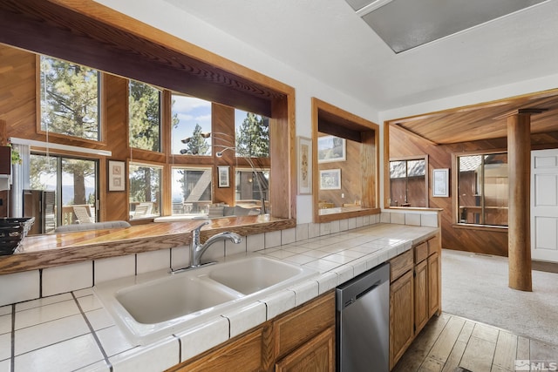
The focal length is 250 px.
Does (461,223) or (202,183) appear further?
(202,183)

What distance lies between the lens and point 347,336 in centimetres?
123

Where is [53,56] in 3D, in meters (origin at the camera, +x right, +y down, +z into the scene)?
(-1.05, -0.60, 1.15)

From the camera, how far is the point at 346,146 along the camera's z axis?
20.9ft

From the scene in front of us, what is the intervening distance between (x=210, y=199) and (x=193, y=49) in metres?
5.96

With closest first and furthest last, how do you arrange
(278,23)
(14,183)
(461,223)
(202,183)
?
(278,23)
(14,183)
(461,223)
(202,183)

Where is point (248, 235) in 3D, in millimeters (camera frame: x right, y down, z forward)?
(-198, 318, 1581)

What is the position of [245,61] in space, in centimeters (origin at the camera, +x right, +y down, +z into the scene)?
(-22, -81, 160)

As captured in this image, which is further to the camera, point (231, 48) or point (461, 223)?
point (461, 223)

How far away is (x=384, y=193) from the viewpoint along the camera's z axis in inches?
118

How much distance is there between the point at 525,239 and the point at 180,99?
738 centimetres

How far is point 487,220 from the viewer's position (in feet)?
16.6

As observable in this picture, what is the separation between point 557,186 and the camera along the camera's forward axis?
165 inches

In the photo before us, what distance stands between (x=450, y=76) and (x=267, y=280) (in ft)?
7.47

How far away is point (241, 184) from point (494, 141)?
19.8ft

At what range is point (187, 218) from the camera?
20.1 feet

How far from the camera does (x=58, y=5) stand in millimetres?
942

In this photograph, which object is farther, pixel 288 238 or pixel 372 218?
pixel 372 218

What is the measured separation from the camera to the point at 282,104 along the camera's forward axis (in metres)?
1.92

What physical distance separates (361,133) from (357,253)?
6.30ft

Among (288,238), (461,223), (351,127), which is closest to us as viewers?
(288,238)

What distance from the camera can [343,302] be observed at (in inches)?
46.7

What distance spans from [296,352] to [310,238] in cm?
109
